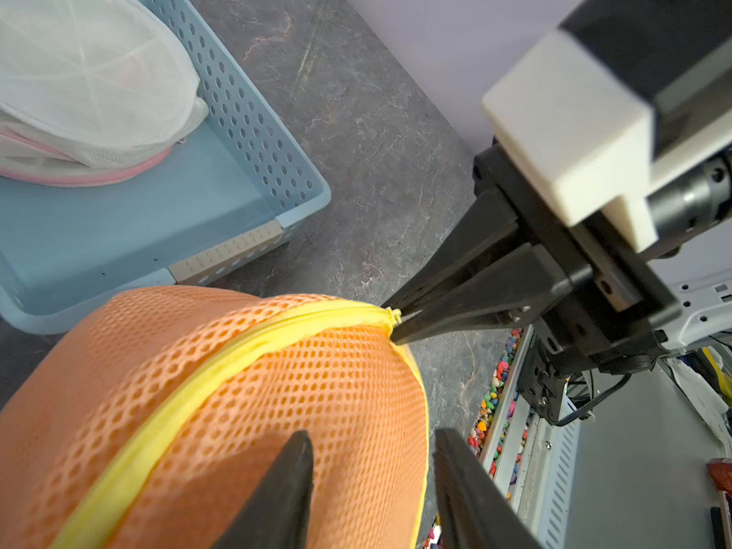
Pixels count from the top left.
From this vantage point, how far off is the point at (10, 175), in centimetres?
23 centimetres
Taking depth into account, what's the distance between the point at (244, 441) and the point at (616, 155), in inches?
4 inches
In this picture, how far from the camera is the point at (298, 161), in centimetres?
28 centimetres
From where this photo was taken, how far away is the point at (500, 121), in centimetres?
7 centimetres
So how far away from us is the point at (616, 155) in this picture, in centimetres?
6 centimetres
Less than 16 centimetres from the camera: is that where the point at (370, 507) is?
yes
